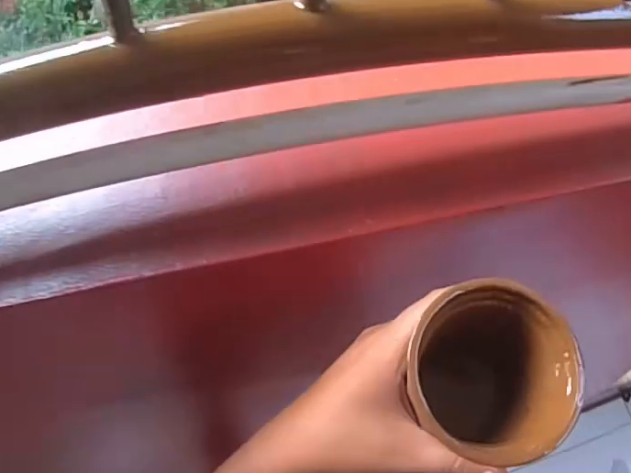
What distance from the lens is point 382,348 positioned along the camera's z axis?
0.910 feet

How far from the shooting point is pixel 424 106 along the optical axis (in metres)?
0.319

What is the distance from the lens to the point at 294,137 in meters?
0.319

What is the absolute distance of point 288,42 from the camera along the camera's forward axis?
0.894 feet

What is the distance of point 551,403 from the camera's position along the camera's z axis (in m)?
0.255

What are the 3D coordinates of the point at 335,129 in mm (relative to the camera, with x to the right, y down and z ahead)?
(11, -61, 319)

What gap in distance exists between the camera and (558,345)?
10.16 inches

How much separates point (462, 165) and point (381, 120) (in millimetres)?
60

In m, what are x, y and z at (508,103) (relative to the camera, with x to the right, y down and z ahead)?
(0.115, -0.081, 0.321)

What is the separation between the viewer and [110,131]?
32.0cm

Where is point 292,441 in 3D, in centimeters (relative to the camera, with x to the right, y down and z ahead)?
(-1.5, 10.6, 28.3)

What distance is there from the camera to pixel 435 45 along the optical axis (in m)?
0.283

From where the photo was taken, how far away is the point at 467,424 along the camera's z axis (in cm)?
31.0
